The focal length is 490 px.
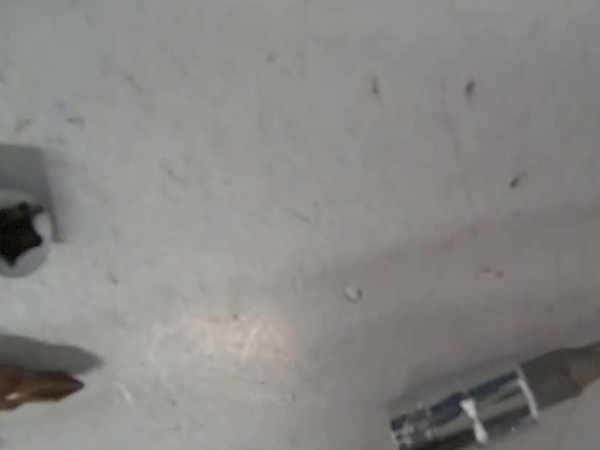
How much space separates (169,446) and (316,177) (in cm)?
5.4

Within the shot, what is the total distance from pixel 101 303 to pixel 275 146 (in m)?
0.039

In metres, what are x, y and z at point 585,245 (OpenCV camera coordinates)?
(0.040, 0.002, 0.063)

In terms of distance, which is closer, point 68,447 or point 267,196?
point 267,196

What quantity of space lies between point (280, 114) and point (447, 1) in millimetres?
25

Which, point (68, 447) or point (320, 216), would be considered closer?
point (320, 216)

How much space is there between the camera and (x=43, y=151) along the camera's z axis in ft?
0.270

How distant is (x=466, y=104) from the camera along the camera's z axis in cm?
6.4

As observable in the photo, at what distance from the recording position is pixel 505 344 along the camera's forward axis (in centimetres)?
7.0

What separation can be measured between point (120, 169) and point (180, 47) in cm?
1.9

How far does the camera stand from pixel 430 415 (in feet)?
0.225

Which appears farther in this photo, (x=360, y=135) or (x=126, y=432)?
(x=126, y=432)

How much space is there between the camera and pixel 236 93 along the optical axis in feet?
0.237

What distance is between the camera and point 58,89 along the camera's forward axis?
79 mm

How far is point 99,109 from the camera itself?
7.8 centimetres

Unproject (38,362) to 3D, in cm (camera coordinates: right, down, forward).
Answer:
(-4.4, 2.3, 9.3)

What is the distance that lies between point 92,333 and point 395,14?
0.066 m

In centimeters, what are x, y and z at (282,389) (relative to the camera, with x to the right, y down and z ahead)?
(-0.3, 2.6, 8.2)

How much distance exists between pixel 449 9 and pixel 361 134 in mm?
18

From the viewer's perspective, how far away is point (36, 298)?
0.089 metres

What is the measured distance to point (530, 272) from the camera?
0.066m
